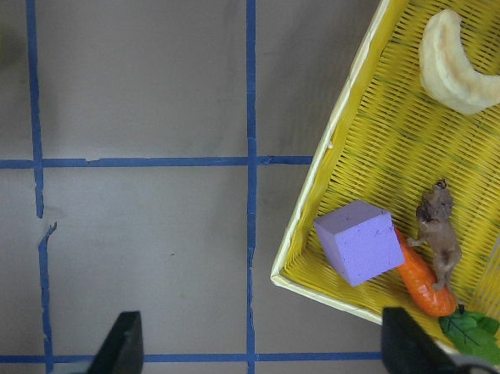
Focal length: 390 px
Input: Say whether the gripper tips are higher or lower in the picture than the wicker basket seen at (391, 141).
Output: lower
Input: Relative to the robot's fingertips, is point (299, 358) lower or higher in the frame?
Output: lower
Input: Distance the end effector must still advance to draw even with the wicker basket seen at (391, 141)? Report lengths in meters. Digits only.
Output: 0.292
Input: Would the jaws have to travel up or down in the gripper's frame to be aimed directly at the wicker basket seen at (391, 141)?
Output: up
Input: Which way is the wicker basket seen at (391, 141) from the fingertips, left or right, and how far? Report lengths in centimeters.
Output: right by 16.7
